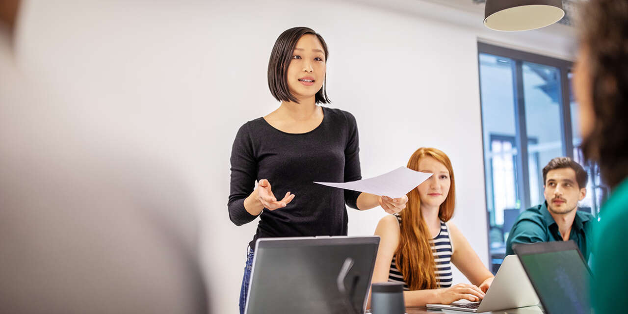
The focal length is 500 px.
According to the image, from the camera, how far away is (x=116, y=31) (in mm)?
2666

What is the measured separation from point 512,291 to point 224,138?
6.03 feet

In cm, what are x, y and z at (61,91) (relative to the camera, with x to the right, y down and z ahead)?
(-127, -33, 250)

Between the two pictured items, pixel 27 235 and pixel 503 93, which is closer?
pixel 27 235

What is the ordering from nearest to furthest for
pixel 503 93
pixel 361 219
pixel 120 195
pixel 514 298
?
pixel 514 298, pixel 120 195, pixel 361 219, pixel 503 93

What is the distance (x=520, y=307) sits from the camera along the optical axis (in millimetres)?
1753

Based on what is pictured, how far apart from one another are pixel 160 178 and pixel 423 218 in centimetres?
141

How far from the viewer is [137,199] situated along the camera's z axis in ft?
8.66

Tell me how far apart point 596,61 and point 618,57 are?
0.09 ft

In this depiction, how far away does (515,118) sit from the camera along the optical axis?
181 inches

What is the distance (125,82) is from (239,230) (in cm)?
105

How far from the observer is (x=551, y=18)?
2252mm

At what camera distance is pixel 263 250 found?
115 centimetres

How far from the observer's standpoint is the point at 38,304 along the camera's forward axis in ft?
7.73

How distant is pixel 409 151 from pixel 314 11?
1.25m

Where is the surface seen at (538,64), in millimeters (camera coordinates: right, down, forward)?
(2159, -888, 4770)

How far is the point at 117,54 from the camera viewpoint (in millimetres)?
2664

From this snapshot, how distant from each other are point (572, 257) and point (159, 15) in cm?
240

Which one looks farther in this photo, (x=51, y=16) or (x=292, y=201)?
(x=51, y=16)

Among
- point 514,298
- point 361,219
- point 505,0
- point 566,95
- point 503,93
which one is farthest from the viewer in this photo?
point 503,93

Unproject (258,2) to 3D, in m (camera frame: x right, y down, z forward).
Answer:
(-0.35, -0.98, 3.15)

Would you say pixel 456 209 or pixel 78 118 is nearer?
pixel 78 118

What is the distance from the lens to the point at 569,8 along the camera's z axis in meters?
4.11
